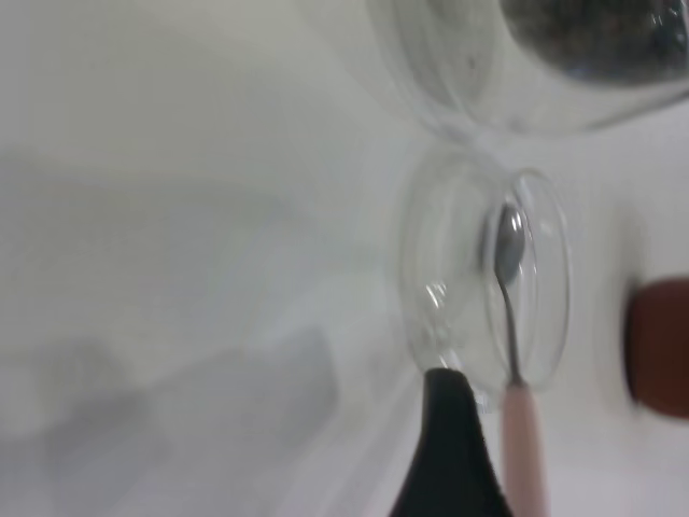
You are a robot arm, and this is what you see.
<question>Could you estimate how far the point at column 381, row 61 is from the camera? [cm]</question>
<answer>~20 centimeters</answer>
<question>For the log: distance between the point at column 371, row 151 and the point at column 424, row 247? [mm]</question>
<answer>~39 millimeters</answer>
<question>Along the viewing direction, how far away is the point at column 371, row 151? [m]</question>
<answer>~0.19 meters</answer>
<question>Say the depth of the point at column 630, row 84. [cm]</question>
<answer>~19 centimeters</answer>
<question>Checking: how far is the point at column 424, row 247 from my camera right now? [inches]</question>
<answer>~8 inches</answer>
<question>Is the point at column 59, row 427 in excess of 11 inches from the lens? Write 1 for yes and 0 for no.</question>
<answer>0</answer>
